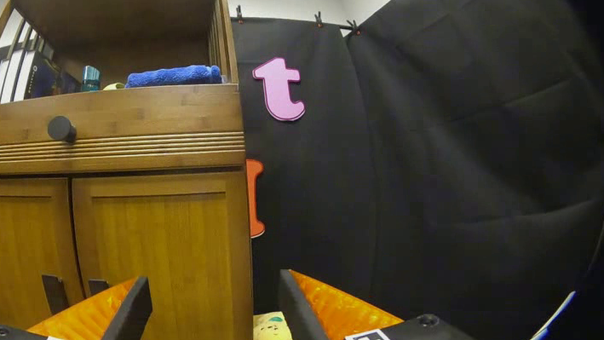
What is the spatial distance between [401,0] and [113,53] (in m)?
1.253

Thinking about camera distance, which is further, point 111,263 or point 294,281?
point 111,263

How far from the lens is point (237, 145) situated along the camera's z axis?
1.371 feet

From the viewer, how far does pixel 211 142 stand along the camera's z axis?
0.404 meters

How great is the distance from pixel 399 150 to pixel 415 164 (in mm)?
105

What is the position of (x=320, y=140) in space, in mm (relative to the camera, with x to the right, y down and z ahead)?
(81, -137, 1130)

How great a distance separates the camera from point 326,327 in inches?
3.69

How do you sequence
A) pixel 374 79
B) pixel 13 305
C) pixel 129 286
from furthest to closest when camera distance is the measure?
pixel 374 79
pixel 13 305
pixel 129 286

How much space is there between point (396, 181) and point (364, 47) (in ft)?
2.435

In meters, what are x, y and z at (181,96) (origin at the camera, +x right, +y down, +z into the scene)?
(-0.191, -0.139, 0.400)

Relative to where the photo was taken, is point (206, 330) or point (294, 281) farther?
point (206, 330)

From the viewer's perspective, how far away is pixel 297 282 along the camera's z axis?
13.7cm

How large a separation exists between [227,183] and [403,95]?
93.6cm

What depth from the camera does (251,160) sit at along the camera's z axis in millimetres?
1019

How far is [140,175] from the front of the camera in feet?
1.200

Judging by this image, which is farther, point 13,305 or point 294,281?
point 13,305

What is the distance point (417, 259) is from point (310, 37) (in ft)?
3.979

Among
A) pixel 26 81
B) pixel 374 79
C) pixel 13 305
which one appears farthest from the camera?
pixel 374 79

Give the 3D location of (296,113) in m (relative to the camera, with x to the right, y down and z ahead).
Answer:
(-0.014, -0.259, 1.110)

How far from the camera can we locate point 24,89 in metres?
0.311

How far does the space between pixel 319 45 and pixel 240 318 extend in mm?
1288

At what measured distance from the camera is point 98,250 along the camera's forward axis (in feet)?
1.064

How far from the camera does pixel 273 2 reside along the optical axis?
6.621 ft
